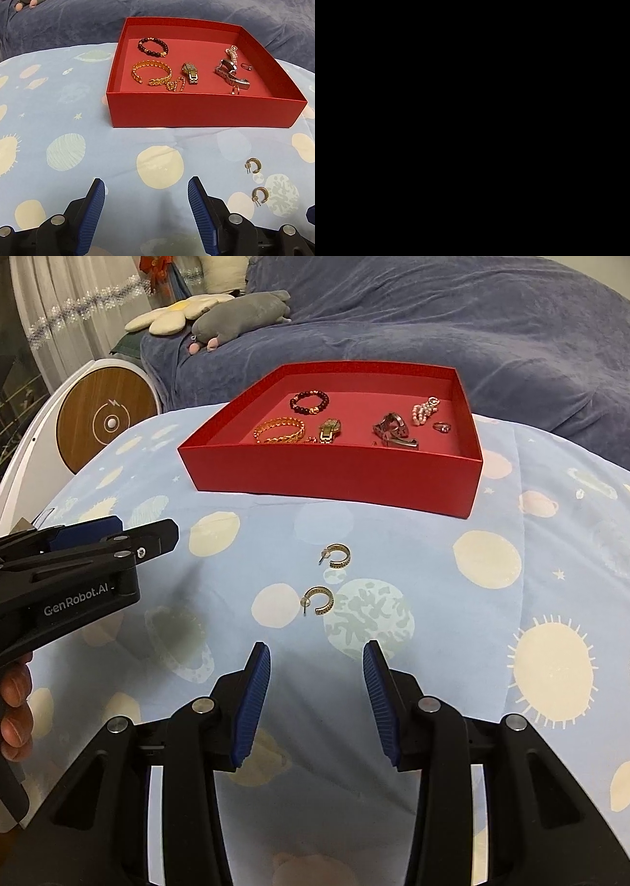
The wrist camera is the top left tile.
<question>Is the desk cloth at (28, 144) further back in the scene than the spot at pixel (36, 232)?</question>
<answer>Yes.</answer>
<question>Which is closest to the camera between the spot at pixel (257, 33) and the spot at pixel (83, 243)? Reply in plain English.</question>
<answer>In the depth comparison of the spot at pixel (257, 33) and the spot at pixel (83, 243), the closer one is the spot at pixel (83, 243).</answer>
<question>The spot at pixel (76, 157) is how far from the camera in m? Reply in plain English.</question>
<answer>The spot at pixel (76, 157) sits 0.183 metres from the camera.</answer>
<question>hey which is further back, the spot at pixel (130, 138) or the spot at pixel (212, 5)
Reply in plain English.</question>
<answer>Measured from the camera, the farther of the spot at pixel (130, 138) and the spot at pixel (212, 5) is the spot at pixel (212, 5).</answer>
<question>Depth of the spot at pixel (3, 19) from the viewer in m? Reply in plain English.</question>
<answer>The camera is separated from the spot at pixel (3, 19) by 0.642 metres.</answer>
